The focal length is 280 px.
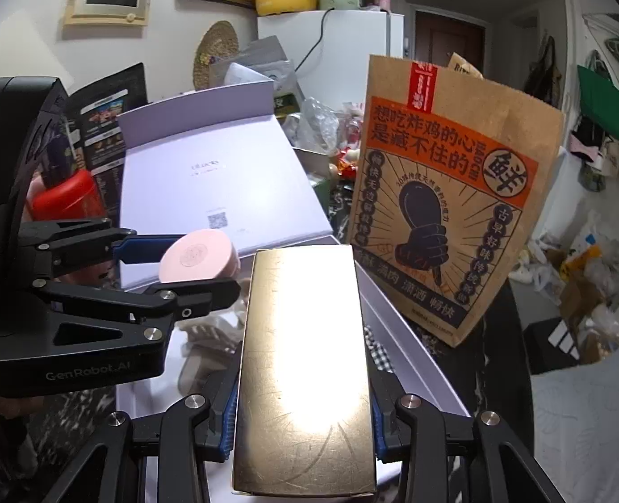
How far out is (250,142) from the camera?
1.101ft

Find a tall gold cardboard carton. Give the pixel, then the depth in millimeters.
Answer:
(304, 364), 87 millimeters

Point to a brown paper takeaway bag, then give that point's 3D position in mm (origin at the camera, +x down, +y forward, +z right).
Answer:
(452, 194), at (-45, 187, 108)

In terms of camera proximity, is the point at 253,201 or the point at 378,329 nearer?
the point at 378,329

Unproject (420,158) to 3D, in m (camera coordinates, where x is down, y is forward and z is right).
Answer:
(-0.074, 0.194, 0.086)

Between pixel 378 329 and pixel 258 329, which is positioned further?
pixel 378 329

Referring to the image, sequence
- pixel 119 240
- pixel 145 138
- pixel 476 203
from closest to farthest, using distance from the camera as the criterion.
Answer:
pixel 119 240 < pixel 476 203 < pixel 145 138

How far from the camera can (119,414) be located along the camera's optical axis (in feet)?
0.194

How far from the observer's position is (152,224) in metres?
0.260

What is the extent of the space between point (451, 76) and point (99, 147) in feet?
1.438

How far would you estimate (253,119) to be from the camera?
36.4 centimetres

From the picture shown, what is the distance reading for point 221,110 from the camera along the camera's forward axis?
0.338 metres

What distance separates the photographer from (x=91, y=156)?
300mm

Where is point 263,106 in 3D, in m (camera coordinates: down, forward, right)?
(-0.214, 0.360, -0.065)

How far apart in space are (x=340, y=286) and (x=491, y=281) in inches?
6.10

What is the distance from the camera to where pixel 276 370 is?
8.7 cm

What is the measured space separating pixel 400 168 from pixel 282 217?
13.1cm

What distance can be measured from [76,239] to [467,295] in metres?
0.288

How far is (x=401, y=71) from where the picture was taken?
0.542 ft
